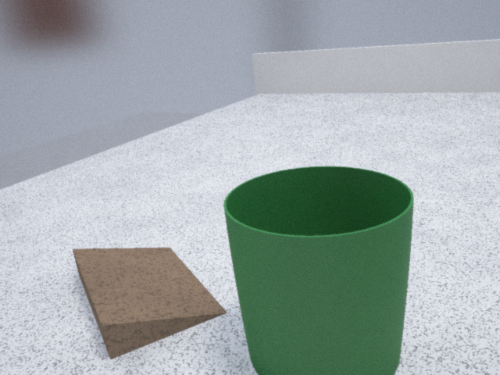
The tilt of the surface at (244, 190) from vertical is 1°.
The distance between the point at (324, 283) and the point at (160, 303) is 15.1 centimetres.
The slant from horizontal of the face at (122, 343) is 90°.
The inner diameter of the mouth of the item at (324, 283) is 9.9 centimetres.
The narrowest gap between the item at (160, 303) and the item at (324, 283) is 2.8 centimetres.
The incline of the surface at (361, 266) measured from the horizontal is 88°.
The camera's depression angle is 20°.
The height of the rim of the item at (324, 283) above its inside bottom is 9.2 centimetres.
